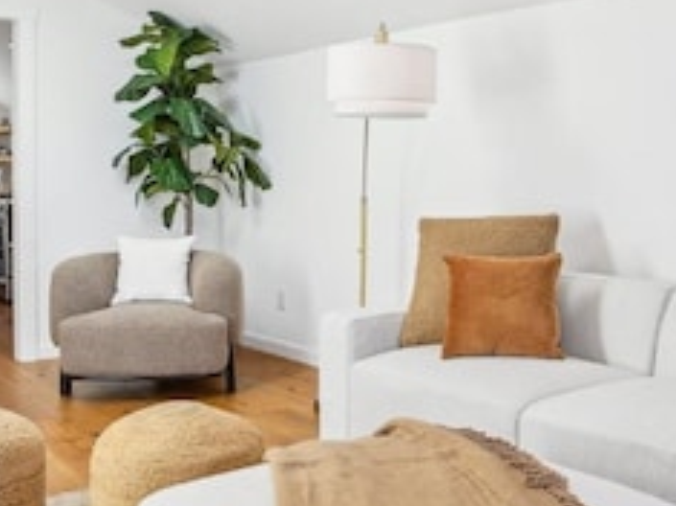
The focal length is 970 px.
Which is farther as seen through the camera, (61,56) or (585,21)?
(61,56)

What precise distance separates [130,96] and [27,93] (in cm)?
61

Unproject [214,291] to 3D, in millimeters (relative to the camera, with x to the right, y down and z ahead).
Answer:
(-607, 181, 4937)

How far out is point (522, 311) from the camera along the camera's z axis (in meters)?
3.42

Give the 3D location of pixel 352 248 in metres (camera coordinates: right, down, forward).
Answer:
(0.08, -0.03, 5.19)

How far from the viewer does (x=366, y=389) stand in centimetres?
351

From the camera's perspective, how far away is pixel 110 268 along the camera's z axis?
5.13m

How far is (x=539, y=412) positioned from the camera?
2.85m

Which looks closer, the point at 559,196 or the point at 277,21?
the point at 559,196

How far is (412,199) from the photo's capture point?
480cm

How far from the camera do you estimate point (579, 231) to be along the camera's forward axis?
12.8 ft

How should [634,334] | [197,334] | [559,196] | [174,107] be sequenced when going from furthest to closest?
[174,107] > [197,334] > [559,196] > [634,334]

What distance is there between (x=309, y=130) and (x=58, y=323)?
1665 mm

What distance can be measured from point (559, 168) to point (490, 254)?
620 millimetres

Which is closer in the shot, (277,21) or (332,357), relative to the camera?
(332,357)

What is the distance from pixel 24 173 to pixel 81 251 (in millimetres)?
589

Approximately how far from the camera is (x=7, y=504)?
9.07ft

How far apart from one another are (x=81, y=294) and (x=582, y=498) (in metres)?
3.41

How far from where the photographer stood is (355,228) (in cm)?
516

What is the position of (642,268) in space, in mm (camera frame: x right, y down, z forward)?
(1176, 57, 3700)

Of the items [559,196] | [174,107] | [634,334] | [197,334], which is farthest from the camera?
[174,107]

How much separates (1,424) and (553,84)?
96.8 inches

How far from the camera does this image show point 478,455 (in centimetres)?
218
